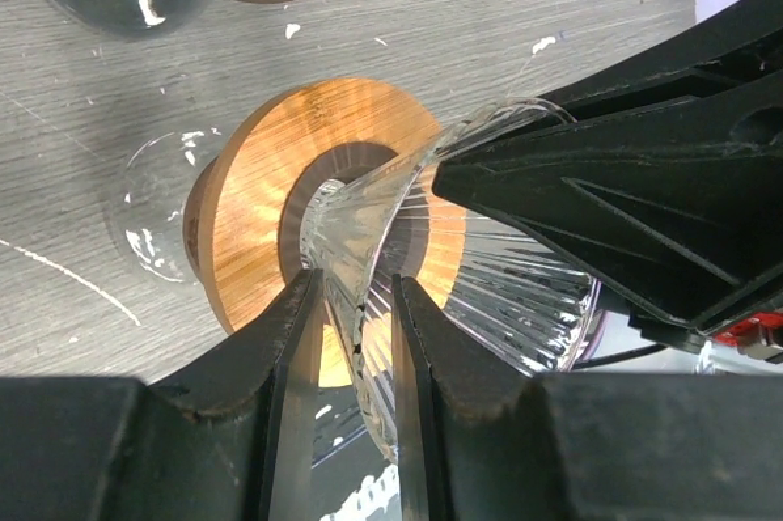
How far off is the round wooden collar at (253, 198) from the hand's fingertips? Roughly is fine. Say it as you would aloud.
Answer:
four centimetres
